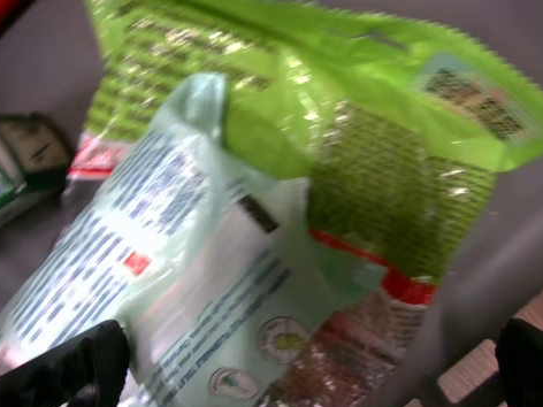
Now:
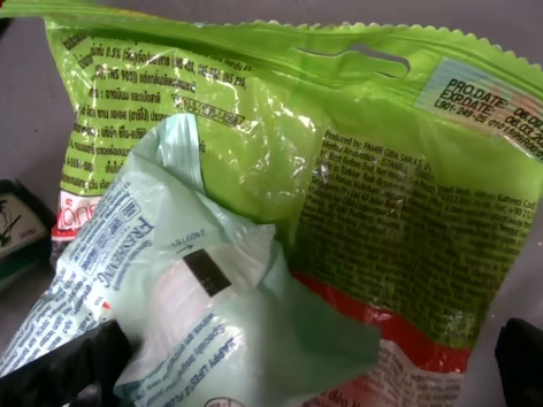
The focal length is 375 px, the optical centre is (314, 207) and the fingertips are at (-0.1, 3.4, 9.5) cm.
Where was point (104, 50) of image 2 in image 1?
[142, 5]
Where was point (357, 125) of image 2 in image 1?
[363, 98]
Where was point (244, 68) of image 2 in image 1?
[270, 40]
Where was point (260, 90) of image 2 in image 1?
[284, 60]
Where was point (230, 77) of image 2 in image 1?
[258, 46]
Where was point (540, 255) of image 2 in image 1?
[493, 222]
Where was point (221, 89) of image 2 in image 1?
[249, 55]
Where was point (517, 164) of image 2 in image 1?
[483, 143]
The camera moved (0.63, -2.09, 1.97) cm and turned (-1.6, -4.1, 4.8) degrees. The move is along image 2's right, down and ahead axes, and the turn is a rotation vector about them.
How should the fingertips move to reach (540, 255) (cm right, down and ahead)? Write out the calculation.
Same point in image 1: (493, 222)
Lens distortion: small
Without the rotation = (493, 222) rotated by (1.6, 4.1, -4.8) degrees = (527, 195)
Shift in y = 195 - 255 = -60 px
Pixels from centre = 195 - 207 = -12 px
Depth = (focal length × move down - pixels from centre × move ahead) / shift = (375 × (-2.09) - (-12) × 1.97) / (-60) = (-783.75 - (-23.64)) / (-60) = -760.11 / (-60) = 12.7 cm
Right of the camera = (x - centre x) × depth / focal length = (540 - 314) × 12.7 / 375 = 7.7 cm
Down from the camera = (y - centre y) × depth / focal length = (255 - 207) × 12.7 / 375 = 1.6 cm
From the fingertips = (right, down, depth) - fingertips = (7.7, 1.6, 12.7) - (-0.1, 3.4, 9.5) = (7.8, -1.8, 3.2) cm
If I closed now, would that point be between the fingertips? no
